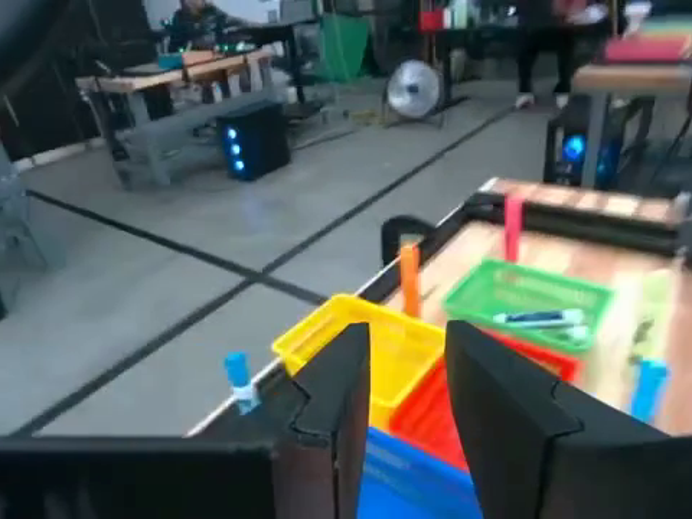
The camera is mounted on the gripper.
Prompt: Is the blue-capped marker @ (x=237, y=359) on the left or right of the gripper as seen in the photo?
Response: Left.

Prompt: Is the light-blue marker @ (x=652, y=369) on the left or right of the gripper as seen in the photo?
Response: Right.

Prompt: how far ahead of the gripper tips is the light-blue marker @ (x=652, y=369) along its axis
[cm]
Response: About 17.5 cm along the axis.

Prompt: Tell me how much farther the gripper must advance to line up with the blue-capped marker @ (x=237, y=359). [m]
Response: 0.225 m from the fingertips.

